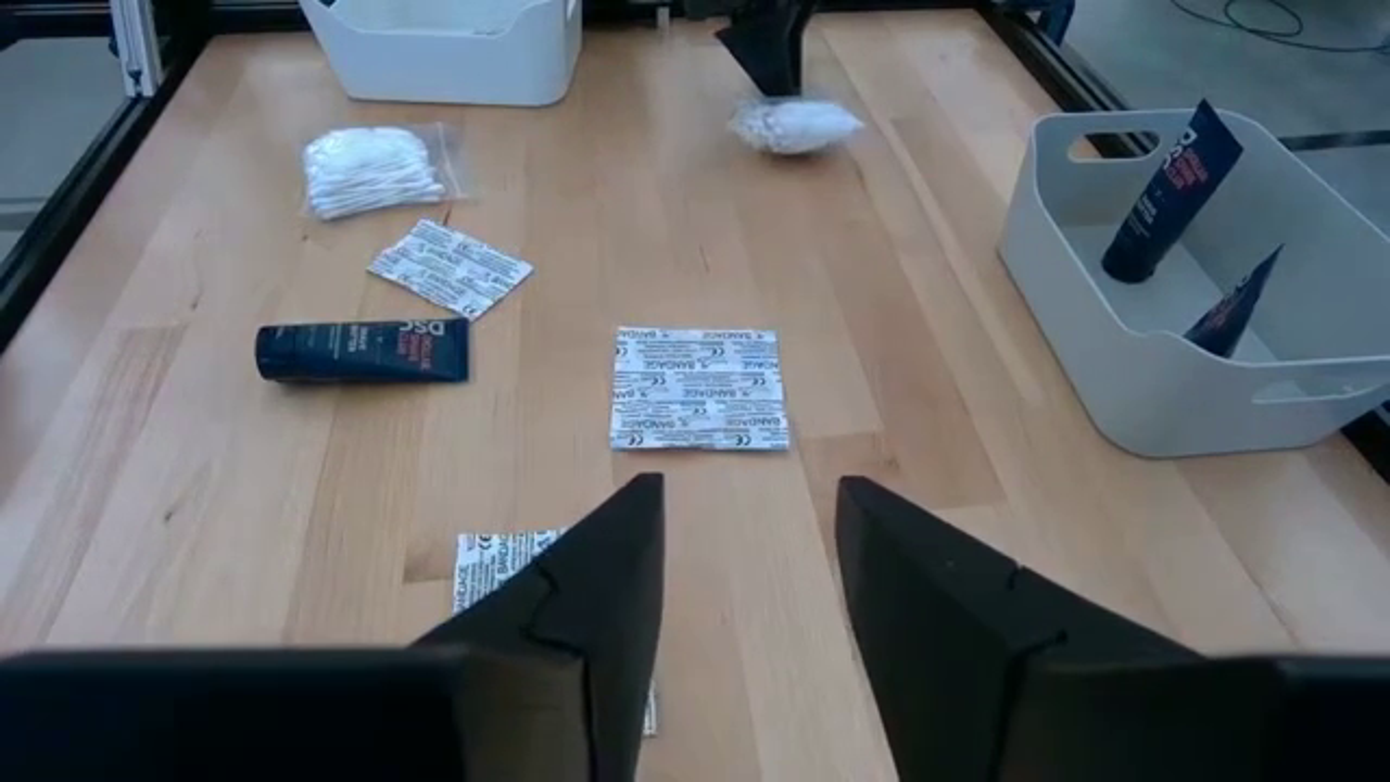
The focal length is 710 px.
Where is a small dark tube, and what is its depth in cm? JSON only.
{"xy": [1199, 161], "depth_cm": 36.8}
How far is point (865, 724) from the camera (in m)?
0.273
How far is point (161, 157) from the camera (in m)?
0.506
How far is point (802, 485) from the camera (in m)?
0.341
